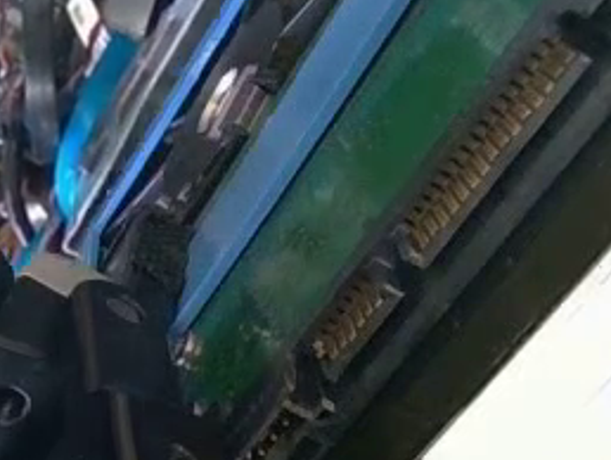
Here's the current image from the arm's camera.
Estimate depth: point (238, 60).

Approx. 6.5in

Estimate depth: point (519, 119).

Approx. 3.7in

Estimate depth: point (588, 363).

Approx. 17.2in

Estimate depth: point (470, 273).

Approx. 3.9in

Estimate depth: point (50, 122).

Approx. 9.3in

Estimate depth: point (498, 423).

Approx. 17.6in

